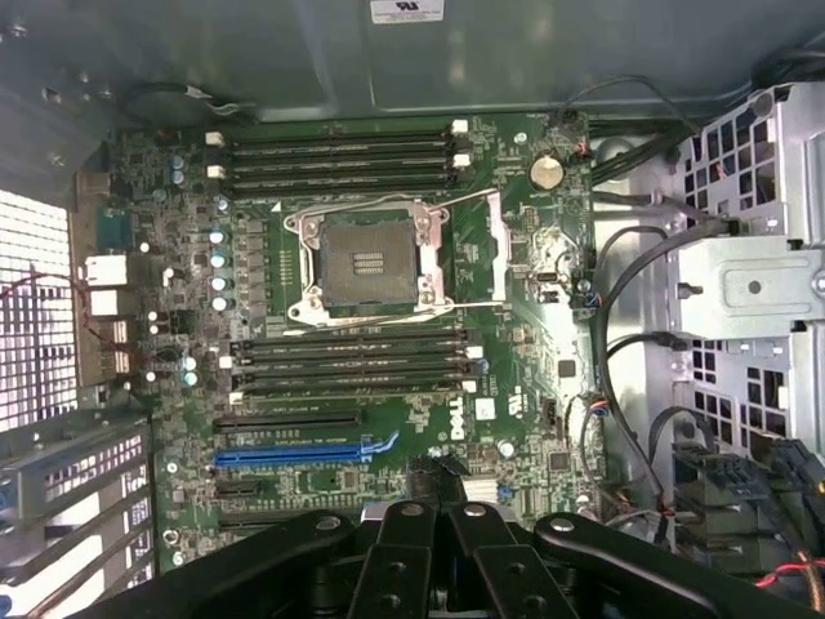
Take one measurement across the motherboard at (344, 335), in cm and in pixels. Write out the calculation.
Physical span ≈ 28.1 cm
Edge pixels: (140, 351), (589, 316)
Span in the image = √((589 - 140)² + (351 - 316)²) = 450 px
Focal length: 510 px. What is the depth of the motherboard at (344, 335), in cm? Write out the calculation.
Depth = focal length × physical span / span in the image = 510 × 28.1 / 450 = 31.8 cm
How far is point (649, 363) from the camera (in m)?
0.336
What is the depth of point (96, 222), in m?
0.299
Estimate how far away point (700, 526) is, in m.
0.255
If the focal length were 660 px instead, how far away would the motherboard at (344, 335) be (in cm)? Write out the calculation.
Depth = focal length × physical span / span in the image = 660 × 28.1 / 450 = 41.2 cm
